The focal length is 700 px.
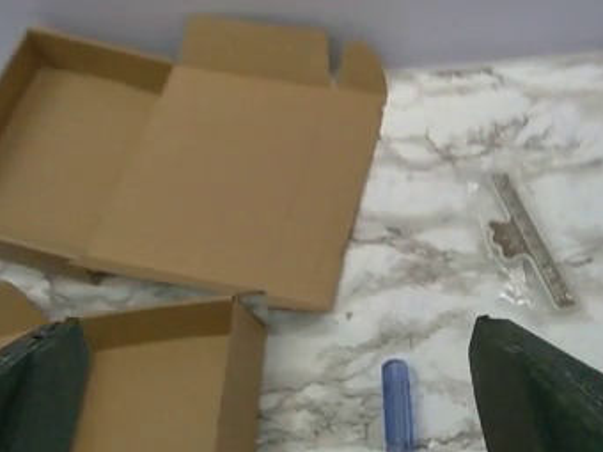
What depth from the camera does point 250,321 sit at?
1.912 feet

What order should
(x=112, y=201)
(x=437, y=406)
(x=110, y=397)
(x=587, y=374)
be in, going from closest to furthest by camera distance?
(x=587, y=374) < (x=437, y=406) < (x=110, y=397) < (x=112, y=201)

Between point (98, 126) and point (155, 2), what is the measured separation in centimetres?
15.8

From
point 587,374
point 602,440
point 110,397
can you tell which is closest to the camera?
point 602,440

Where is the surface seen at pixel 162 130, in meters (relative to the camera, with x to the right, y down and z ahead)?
(-0.147, -0.101, 0.738)

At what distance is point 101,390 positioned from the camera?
64.4 centimetres

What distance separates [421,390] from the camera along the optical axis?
55.3 cm

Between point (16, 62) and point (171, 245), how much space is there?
31.5 centimetres

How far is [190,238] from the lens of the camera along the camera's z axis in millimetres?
661

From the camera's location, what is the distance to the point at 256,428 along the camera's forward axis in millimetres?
566

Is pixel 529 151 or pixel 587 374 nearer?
pixel 587 374

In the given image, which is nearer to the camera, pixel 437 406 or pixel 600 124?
pixel 437 406

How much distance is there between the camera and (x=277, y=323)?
62.7 cm

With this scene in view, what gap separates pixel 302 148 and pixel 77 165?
0.262 meters

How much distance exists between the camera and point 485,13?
68.3cm

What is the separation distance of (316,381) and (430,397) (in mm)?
97

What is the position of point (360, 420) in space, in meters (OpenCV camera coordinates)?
(0.048, 0.157, 0.554)

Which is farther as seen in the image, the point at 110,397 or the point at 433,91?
the point at 433,91

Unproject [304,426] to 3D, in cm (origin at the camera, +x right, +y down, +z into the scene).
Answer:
(0.2, 16.5, 56.7)

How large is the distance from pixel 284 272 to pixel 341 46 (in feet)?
0.884

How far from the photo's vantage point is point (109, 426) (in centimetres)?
62.1

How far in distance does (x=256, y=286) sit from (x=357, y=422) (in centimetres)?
15.3

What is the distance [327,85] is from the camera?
74.9cm
